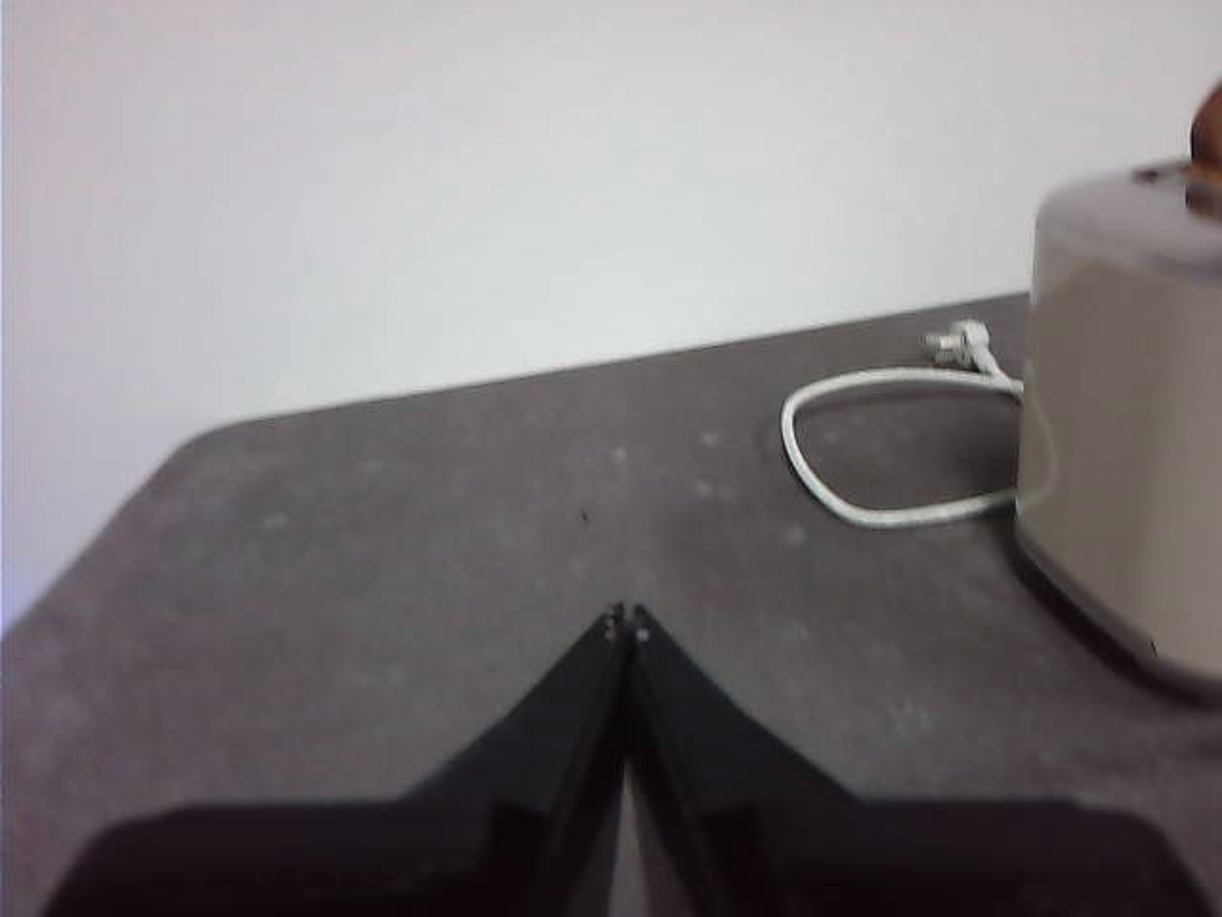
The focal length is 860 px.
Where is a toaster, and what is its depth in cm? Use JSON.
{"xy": [1127, 402], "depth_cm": 31.3}
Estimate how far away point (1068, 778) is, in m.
0.314
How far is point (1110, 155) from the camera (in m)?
0.762
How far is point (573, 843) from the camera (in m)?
0.086
